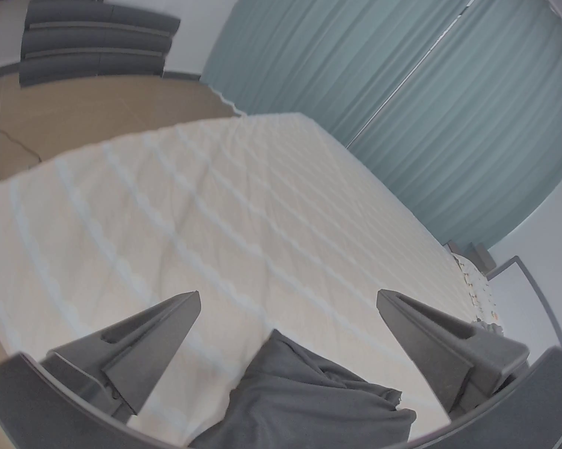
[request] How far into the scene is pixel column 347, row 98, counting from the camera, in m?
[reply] Approximately 1.239m.
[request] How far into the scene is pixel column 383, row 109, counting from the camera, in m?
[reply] Approximately 1.172m.
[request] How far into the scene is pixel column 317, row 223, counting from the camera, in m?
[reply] Approximately 0.442m.
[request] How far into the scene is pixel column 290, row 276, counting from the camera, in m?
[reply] Approximately 0.308m.
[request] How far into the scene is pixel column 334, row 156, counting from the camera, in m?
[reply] Approximately 0.880m.
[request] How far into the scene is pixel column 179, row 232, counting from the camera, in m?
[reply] Approximately 0.240m.
